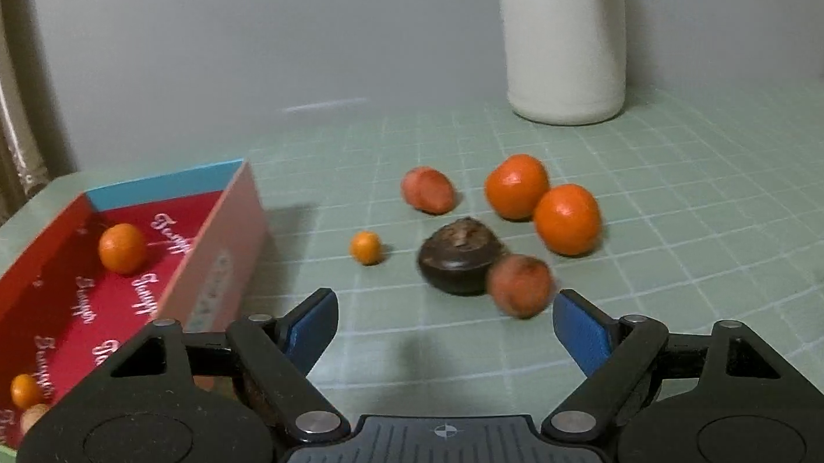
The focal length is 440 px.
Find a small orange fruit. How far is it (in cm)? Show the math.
Pixel: (567, 216)
Edge pixels: (556, 187), (579, 254)
Size in pixels = sqrt((579 - 556)**2 + (254 - 187)**2) = 71 px
Real size ~ 3.9 cm
Distance = focal length * real size / size in pixels = 440 * 3.9 / 71 = 24.2 cm
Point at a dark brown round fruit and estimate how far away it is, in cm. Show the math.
Pixel: (454, 261)
Edge pixels: (441, 290), (477, 221)
Size in pixels = sqrt((477 - 441)**2 + (290 - 221)**2) = 78 px
Real size ~ 4.2 cm
Distance = focal length * real size / size in pixels = 440 * 4.2 / 78 = 23.7 cm
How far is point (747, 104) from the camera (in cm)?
42.4
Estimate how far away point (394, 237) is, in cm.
28.0
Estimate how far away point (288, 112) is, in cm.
53.2
